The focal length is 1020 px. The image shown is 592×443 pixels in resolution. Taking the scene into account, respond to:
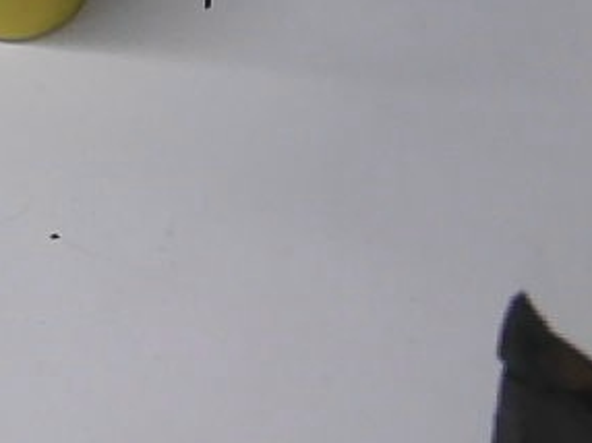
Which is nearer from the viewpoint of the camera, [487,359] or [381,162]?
[487,359]

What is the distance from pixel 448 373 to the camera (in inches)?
14.48

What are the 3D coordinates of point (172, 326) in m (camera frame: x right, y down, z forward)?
(-0.043, 0.036, 0.355)

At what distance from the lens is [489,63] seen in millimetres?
445

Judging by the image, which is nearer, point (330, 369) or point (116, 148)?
point (330, 369)

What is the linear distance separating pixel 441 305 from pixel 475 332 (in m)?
0.014

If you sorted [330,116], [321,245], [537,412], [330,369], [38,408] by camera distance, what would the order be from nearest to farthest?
[537,412]
[38,408]
[330,369]
[321,245]
[330,116]

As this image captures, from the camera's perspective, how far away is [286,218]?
15.18 inches

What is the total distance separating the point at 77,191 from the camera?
0.373 metres

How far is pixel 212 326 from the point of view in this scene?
35.8 centimetres

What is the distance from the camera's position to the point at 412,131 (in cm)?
41.8

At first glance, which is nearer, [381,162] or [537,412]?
[537,412]

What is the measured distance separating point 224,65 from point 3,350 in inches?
5.91

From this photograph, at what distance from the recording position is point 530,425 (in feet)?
0.355

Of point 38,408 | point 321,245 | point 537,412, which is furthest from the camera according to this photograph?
point 321,245

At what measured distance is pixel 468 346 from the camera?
375 millimetres

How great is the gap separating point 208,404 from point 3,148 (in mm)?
123

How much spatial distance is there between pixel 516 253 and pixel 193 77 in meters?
0.143

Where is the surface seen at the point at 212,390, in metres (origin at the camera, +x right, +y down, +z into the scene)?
(-0.028, 0.056, 0.347)

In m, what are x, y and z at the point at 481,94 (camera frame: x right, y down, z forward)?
(0.077, -0.054, 0.435)

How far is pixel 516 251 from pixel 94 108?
0.170m

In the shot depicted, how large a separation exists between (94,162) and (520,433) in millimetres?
290

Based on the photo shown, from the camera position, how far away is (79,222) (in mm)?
366
